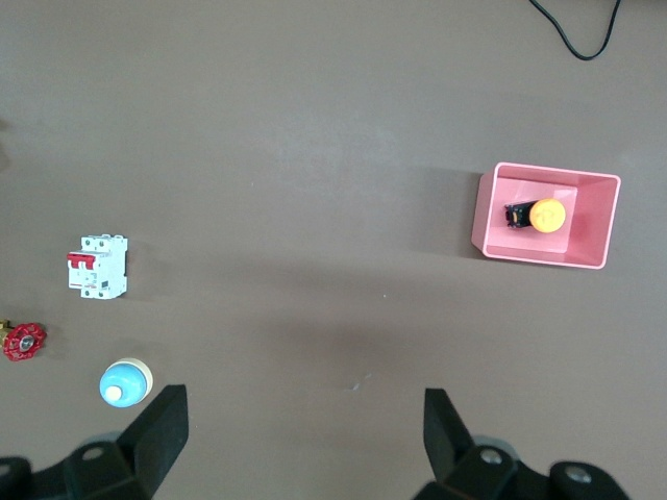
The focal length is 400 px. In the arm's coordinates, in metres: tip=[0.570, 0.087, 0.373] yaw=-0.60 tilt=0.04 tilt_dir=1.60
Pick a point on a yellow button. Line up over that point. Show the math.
Yellow button: pixel (547, 213)
Spot straight below the gripper: (332, 272)
Gap right in the image ≈ 0.244 m
Gap up in the image ≈ 0.077 m
Image right, in the arm's axes = (cos(yaw), sin(yaw)) = (cos(-0.60), sin(-0.60)) = (0.825, -0.565)
Image up, in the arm's axes = (-sin(yaw), cos(yaw)) = (0.565, 0.825)
Move = gap right * image right + gap up * image up = 0.244 * (0.825, -0.565) + 0.077 * (0.565, 0.825) = (0.245, -0.074) m
Target = tip + move = (0.570, 0.087) + (0.245, -0.074) = (0.815, 0.013) m
Length of the move = sqrt(0.245^2 + (-0.074)^2) = 0.256 m
Lined up already (within 0.02 m)? 0.256 >= 0.02, so no
